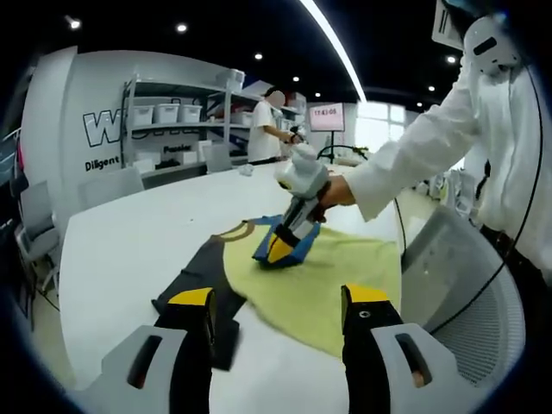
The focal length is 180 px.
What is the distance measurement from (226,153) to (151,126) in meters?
1.144

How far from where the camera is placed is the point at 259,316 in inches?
9.30

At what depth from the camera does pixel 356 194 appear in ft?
0.958

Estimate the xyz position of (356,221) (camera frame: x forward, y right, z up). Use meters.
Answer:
(0.570, 0.255, -0.049)

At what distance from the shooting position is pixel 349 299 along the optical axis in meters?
0.085

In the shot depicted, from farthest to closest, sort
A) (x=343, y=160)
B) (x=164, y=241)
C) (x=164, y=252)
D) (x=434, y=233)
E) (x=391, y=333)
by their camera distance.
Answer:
(x=343, y=160) > (x=164, y=241) > (x=164, y=252) > (x=434, y=233) > (x=391, y=333)

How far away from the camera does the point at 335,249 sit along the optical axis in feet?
1.343

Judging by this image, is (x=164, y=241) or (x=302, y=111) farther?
(x=302, y=111)

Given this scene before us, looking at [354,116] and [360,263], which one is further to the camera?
[354,116]

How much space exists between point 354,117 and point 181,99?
15.553 ft

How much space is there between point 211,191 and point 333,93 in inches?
221.68

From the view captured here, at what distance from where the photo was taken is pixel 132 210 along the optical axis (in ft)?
1.851

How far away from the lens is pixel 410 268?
34.2cm

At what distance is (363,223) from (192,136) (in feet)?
9.931

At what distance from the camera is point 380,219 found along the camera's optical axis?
1.933 ft

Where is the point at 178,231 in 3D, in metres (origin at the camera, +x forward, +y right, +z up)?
(0.457, -0.286, -0.071)

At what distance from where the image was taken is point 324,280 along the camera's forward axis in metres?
0.313

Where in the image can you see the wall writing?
(116,128)
